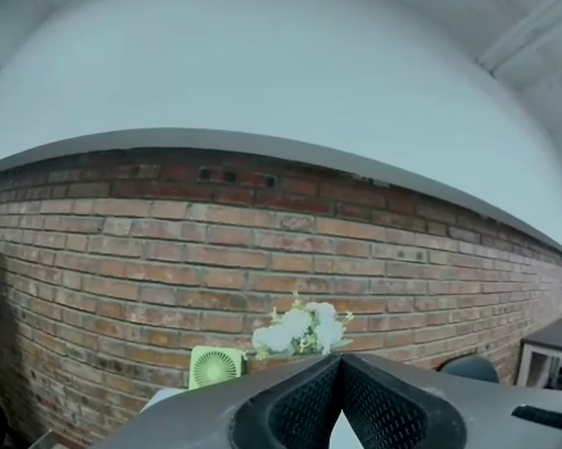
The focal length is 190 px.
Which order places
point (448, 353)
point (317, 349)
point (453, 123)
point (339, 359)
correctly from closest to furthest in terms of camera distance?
point (339, 359), point (317, 349), point (448, 353), point (453, 123)

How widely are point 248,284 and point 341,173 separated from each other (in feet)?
1.457

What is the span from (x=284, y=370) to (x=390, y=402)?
0.053 m

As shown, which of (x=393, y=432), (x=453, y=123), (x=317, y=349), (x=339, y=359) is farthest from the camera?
(x=453, y=123)

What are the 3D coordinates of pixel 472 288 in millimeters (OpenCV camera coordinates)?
(791, 243, 528)

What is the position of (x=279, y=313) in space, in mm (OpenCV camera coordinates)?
(-13, 240, 501)

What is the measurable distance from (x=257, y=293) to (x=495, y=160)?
1.119 metres

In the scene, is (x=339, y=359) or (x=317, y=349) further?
(x=317, y=349)

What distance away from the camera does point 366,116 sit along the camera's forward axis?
19.82 inches

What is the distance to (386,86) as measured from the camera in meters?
0.548

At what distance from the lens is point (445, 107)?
56.5 cm

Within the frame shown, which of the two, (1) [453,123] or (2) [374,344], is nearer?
(2) [374,344]

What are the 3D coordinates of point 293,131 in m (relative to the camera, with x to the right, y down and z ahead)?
(0.022, -0.230, 0.475)

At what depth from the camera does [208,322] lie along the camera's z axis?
1.610 feet

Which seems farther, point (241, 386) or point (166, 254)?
point (166, 254)

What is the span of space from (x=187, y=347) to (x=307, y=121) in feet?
2.202

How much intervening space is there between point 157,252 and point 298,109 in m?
0.534

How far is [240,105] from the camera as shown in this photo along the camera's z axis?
19.17 inches

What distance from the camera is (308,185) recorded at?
600 mm

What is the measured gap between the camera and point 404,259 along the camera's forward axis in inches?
21.68

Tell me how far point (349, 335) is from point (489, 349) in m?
0.799

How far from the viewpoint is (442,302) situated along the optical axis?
1.683ft

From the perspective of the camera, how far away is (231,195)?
0.582 meters
